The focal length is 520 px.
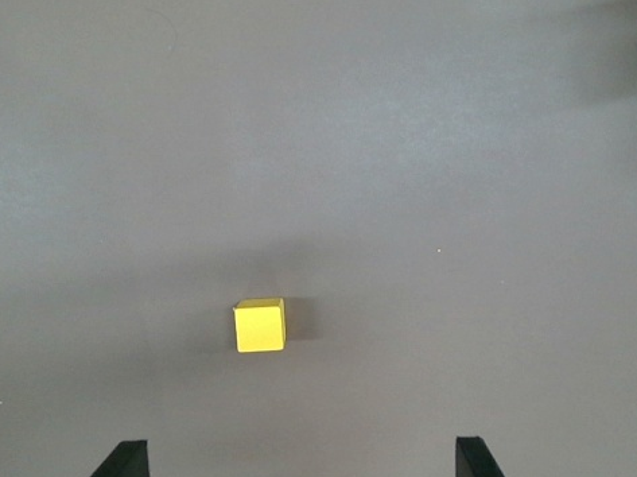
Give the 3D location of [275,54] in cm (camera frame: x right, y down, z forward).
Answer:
(-4.6, -19.9, 57.5)

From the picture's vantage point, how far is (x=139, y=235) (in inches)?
23.90

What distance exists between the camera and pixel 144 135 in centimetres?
59.3

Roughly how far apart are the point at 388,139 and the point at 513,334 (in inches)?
10.57

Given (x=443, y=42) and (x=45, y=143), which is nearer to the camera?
(x=443, y=42)

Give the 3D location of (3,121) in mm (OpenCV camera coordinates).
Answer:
(-354, -131, 600)

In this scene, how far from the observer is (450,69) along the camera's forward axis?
566mm

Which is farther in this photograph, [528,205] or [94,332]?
[94,332]

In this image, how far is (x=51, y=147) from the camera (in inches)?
23.63

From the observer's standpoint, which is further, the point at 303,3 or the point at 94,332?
the point at 94,332

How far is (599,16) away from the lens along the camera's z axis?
1.807 feet

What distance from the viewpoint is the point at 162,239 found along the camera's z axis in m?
0.61

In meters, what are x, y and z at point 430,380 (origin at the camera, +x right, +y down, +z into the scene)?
(0.133, 0.169, 0.608)

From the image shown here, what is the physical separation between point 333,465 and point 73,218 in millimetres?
425

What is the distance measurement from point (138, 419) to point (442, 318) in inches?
15.27

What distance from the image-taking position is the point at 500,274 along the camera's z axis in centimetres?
58.9

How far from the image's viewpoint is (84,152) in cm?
59.9

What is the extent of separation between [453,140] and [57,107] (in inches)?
17.41

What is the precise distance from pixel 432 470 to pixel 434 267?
253 mm

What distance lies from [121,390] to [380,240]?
0.36 metres

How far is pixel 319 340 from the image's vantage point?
2.001 ft
